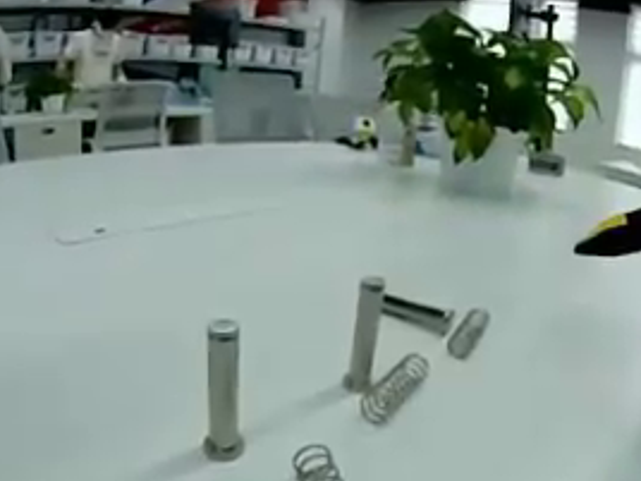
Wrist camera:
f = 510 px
Operator: Find which of the point at column 431, row 75 and the point at column 104, row 312 lies farther from the camera.
Robot: point at column 431, row 75
Operator: whether the point at column 627, row 417 is farther from the viewer than the point at column 228, row 307
Robot: Nope.
Operator: Which sits closer to the camera, the point at column 273, row 37 or the point at column 316, row 419, in this frame?
Robot: point at column 316, row 419
Operator: please estimate depth for the point at column 635, row 65
[centimetres] Digits only.
Robot: 450.2
